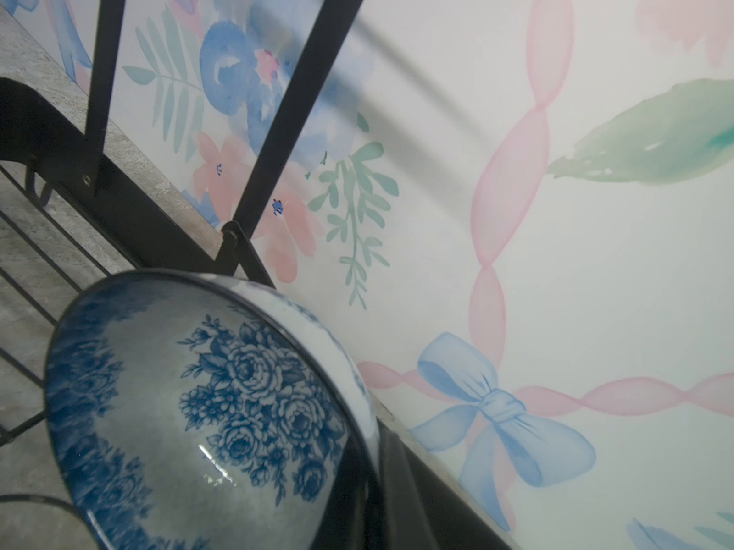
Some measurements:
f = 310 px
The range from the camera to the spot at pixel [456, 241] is 22 cm.
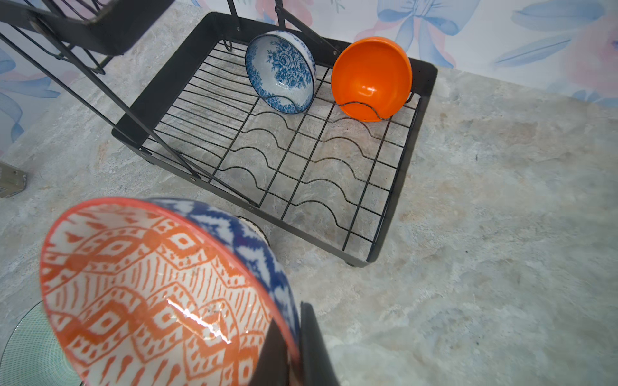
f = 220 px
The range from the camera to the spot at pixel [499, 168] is 32 cm.
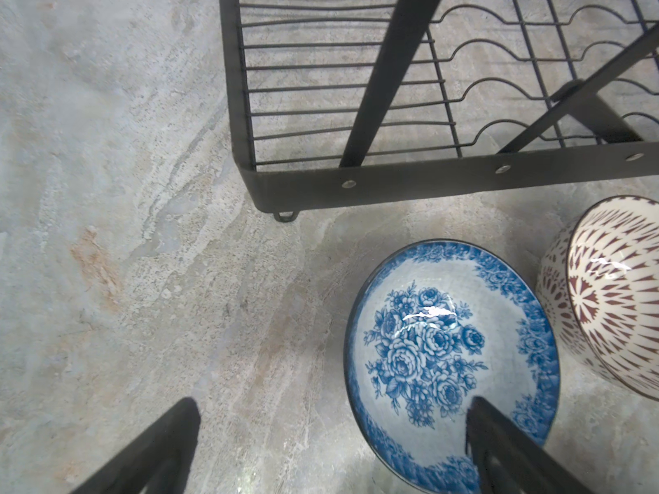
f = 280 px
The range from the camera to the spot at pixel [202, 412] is 17 cm.
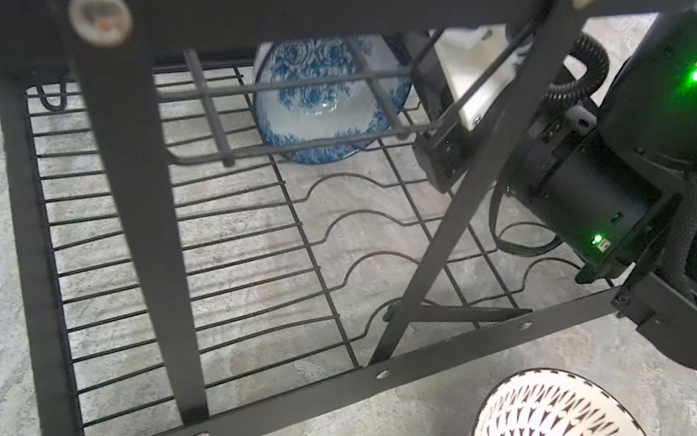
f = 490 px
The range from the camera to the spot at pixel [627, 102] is 23 cm.
